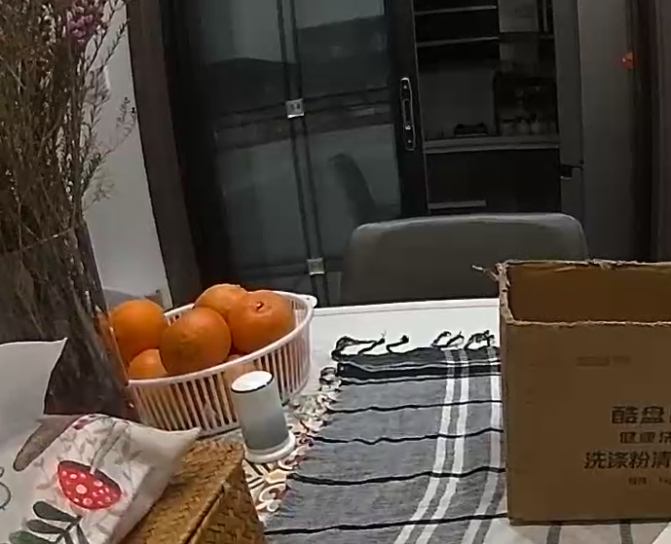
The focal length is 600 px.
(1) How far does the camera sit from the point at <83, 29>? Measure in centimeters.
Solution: ~43.1 cm
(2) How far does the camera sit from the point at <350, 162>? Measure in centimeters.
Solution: ~178.6 cm
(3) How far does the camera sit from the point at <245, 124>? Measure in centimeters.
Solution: ~183.7 cm
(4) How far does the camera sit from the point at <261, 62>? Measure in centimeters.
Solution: ~176.7 cm
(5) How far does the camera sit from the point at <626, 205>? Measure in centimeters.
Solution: ~171.0 cm
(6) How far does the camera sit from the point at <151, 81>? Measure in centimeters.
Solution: ~176.8 cm
